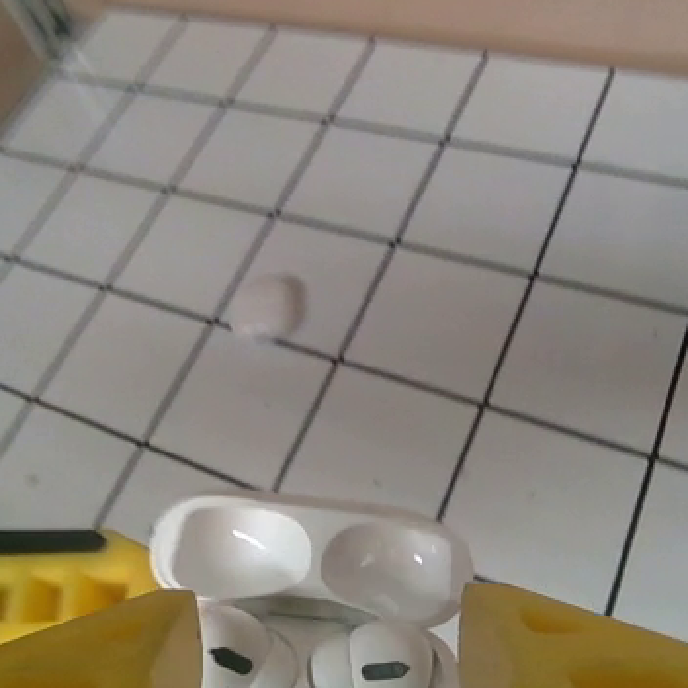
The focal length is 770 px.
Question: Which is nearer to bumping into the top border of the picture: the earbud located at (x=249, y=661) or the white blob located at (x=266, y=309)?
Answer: the white blob

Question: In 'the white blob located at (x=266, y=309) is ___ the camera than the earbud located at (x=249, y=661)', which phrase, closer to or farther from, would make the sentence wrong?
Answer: closer to

